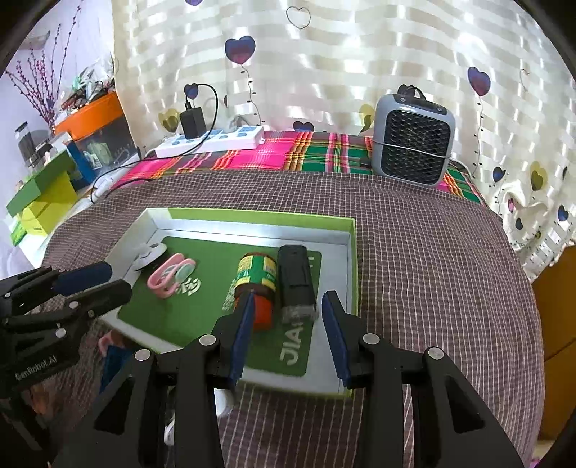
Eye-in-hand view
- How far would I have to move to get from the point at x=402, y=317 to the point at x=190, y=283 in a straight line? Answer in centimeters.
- Best guess: 19.2 centimeters.
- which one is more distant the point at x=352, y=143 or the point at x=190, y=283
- The point at x=352, y=143 is the more distant one.
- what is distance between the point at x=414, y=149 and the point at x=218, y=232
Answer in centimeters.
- Roughly 27.1 centimeters in a straight line.
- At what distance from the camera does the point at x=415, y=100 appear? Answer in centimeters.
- 20.7 centimeters.
